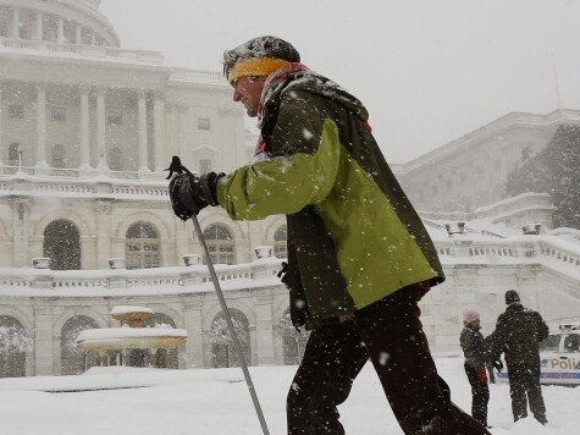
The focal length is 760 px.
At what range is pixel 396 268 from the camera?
111 inches

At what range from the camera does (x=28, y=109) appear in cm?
5734

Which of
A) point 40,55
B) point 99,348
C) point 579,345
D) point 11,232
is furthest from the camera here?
point 40,55

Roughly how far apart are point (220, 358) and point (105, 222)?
36.7ft

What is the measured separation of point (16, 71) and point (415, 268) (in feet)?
187

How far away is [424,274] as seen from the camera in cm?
280

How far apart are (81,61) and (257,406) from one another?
56806 millimetres

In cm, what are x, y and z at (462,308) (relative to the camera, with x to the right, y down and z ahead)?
(624, 332, 2874)

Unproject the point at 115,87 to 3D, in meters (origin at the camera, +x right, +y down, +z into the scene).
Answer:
(-13.41, -10.01, 57.76)

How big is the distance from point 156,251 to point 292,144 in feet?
122

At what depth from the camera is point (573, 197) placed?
44043 mm

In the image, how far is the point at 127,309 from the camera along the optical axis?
2295 cm

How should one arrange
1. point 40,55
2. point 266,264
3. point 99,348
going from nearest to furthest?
1. point 99,348
2. point 266,264
3. point 40,55

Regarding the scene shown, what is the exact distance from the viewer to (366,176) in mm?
2951

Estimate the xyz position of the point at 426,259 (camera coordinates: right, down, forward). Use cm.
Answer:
(51, 16, 292)

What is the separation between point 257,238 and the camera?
4158 cm

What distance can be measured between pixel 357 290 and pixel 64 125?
194ft

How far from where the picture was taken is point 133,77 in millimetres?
57798

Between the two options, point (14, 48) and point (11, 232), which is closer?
point (11, 232)

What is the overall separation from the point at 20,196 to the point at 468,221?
2553 centimetres

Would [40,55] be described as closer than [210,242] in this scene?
No

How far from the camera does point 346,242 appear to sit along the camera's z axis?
291 cm

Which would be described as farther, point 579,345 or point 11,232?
point 11,232
